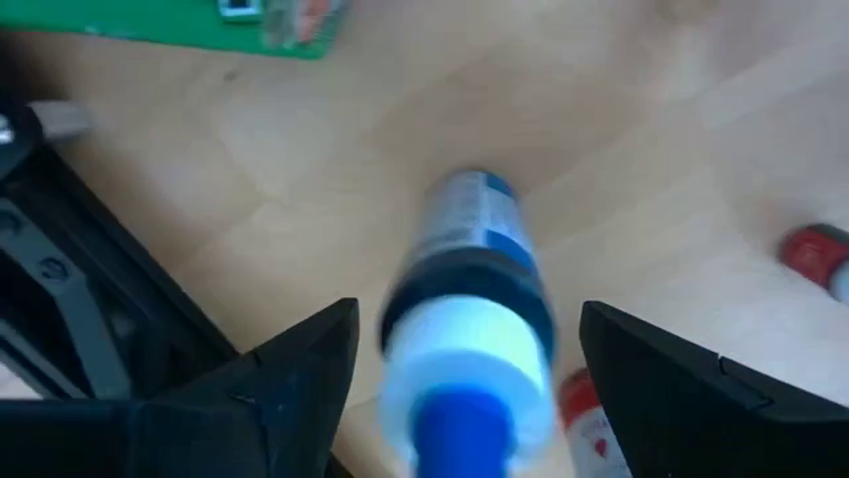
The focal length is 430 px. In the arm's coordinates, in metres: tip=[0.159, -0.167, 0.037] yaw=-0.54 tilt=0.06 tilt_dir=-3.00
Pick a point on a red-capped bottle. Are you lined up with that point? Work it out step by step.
Red-capped bottle: at (811, 252)
Where the gripper would land: (463, 242)
Offset right in the picture ≈ 0.110 m
Offset up in the picture ≈ 0.004 m
Picture right, in the arm's axes = (cos(yaw), sin(yaw)) = (cos(-0.54), sin(-0.54)) = (0.858, -0.514)
Picture up, in the arm's axes = (-sin(yaw), cos(yaw)) = (0.514, 0.858)
Move = offset right · picture right + offset up · picture up = 0.110 · (0.858, -0.514) + 0.004 · (0.514, 0.858) = (0.096, -0.053) m
Goal = tip + move = (0.159, -0.167) + (0.096, -0.053) = (0.255, -0.220) m
Length of the move = √(0.096² + (-0.053)²) = 0.110 m
Lined up (within 0.02 m)? 0.110 ≥ 0.02, so no
